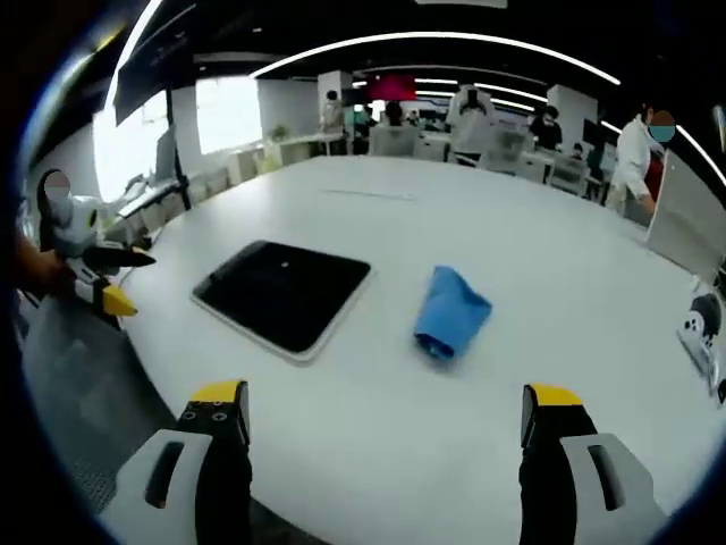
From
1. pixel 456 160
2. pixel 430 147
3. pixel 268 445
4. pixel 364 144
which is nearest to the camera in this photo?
pixel 268 445

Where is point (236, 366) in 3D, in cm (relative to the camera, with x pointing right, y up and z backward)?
(-13.6, -8.6, -19.4)

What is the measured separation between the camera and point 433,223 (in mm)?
434

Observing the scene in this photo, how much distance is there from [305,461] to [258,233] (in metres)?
0.406

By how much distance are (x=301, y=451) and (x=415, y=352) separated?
0.433ft

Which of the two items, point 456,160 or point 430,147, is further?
point 430,147

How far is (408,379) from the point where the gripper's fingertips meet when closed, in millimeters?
71

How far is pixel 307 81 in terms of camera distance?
460.8 cm

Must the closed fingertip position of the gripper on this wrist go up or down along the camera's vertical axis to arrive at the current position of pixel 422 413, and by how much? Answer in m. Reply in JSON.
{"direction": "down", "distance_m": 0.050}

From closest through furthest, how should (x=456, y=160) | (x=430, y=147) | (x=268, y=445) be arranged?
(x=268, y=445) < (x=456, y=160) < (x=430, y=147)

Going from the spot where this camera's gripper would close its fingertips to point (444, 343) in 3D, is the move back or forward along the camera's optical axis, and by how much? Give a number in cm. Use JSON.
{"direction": "forward", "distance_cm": 5.9}

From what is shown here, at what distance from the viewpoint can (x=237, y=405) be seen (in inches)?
2.98

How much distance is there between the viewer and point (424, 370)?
7.67 inches

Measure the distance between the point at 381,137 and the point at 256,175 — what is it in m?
3.308

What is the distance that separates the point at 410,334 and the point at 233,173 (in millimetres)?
5096

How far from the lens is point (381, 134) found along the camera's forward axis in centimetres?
194.4

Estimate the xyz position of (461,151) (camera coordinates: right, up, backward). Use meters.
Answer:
(0.833, 1.236, -1.999)

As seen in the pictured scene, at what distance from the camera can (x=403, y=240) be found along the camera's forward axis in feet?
1.241

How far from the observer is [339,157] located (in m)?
1.138

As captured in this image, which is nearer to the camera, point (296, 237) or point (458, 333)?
point (458, 333)

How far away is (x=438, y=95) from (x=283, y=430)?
6792 mm

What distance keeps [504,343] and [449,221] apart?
288 mm

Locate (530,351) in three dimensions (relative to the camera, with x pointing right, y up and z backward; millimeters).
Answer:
(158, -75, -200)

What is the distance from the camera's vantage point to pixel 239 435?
0.063 metres

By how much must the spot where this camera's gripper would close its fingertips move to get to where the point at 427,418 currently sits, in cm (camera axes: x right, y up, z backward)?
(2.8, -5.3, -3.2)

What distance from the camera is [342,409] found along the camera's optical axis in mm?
168

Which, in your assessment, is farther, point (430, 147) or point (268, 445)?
point (430, 147)
